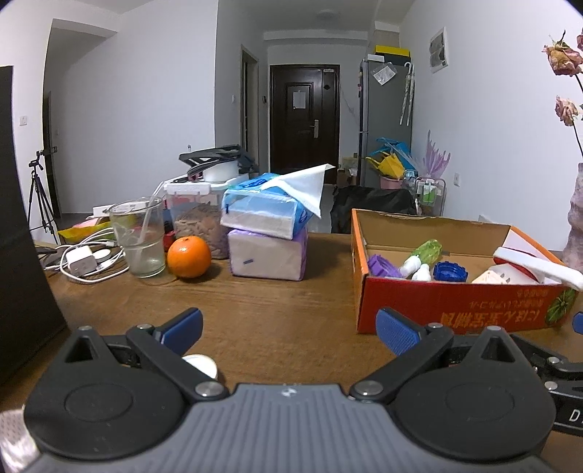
Which is closest to the camera between the spot at column 513, row 346 and the spot at column 83, row 398? Answer: The spot at column 83, row 398.
Please give distance of the spot at column 356, row 303 from the spot at column 66, row 207. A rough figure will do. Spell it out. Answer: Four hundred twenty-six centimetres.
Please determine whether the spot at column 371, row 238 is closer to the camera than the spot at column 262, row 78. Answer: Yes.
Could you estimate how far the spot at column 66, row 207 is from the camera? A rough figure will do. Spell it out. Answer: Two hundred ninety-two centimetres.
Where along the depth axis is the spot at column 356, row 303, counting from the camera? A rough figure will do. Spell it out. Answer: Twenty-nine centimetres.
Does the gap between the lens and the spot at column 364, row 173 exceed 100 centimetres? Answer: Yes.
